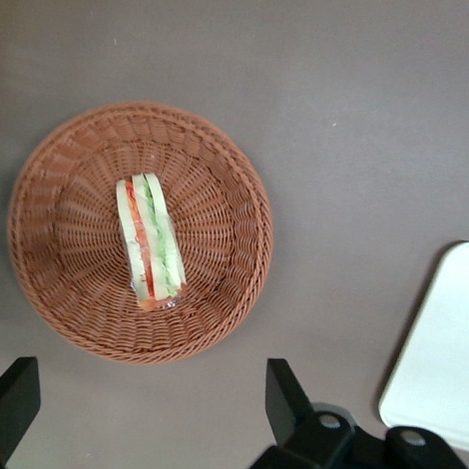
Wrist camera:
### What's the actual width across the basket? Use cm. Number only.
29.0

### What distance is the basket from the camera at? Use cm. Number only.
46.3

